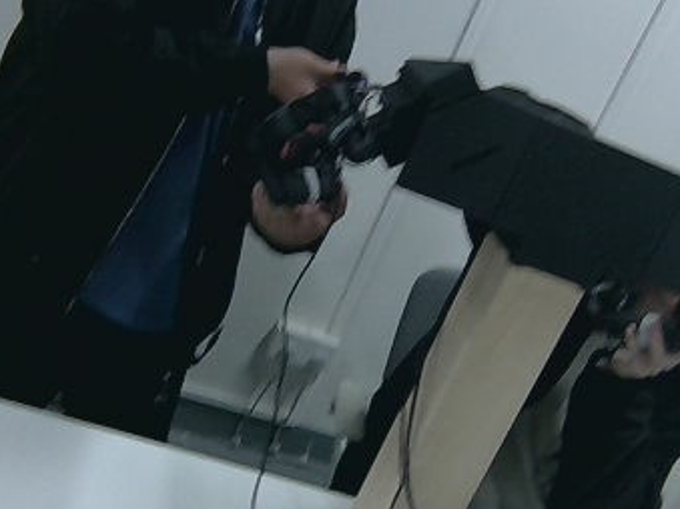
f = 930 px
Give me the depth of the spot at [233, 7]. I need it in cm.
The spot at [233, 7] sits about 123.5 cm away.
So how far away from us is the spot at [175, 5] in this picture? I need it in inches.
Approximately 47.2 in.
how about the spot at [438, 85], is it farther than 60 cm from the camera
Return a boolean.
True
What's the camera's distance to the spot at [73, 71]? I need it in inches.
It's about 46.6 in away.
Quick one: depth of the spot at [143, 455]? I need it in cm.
Approximately 112.0 cm.
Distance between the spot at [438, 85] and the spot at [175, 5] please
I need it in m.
approx 0.457 m
